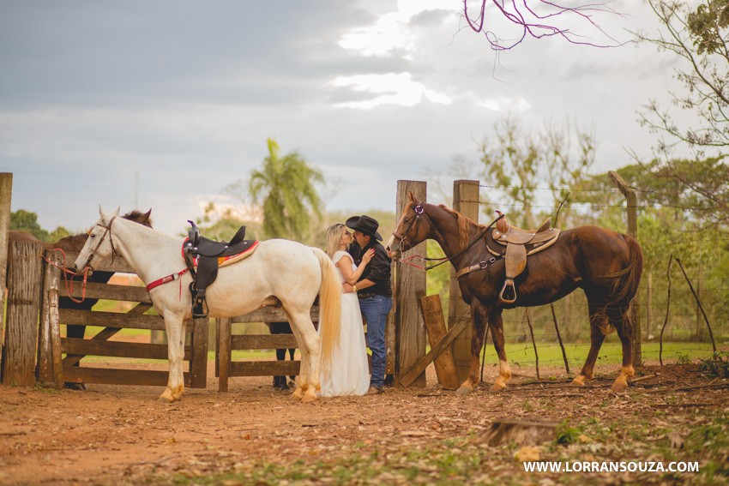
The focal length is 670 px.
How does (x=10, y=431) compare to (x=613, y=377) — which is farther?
(x=613, y=377)

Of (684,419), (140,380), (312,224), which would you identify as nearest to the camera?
(684,419)

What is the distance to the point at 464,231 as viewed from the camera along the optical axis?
26.0 feet

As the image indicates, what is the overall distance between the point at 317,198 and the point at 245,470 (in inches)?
1076

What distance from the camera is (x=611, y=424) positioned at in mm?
5203

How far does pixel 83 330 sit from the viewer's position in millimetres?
8414

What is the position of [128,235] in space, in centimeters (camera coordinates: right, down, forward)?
(-271, -9, 766)

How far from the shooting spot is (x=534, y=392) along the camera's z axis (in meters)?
7.46

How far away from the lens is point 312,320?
8.33 m

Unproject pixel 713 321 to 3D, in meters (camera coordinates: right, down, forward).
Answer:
(6.56, 1.47, 12.56)

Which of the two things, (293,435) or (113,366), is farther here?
(113,366)

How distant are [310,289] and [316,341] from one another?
599mm

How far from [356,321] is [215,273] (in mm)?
1789

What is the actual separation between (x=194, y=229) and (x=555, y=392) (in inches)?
174

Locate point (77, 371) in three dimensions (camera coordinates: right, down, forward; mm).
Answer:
(-3405, 1527, 7926)

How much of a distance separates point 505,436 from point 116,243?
198 inches

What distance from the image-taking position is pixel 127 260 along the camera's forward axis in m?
7.66

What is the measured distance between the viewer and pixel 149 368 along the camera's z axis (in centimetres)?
1114

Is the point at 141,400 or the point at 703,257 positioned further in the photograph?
the point at 703,257

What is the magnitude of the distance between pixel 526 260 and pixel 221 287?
3452mm

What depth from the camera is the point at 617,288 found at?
7.60m

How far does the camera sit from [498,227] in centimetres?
784

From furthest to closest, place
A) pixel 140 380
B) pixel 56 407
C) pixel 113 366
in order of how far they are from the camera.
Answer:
pixel 113 366
pixel 140 380
pixel 56 407
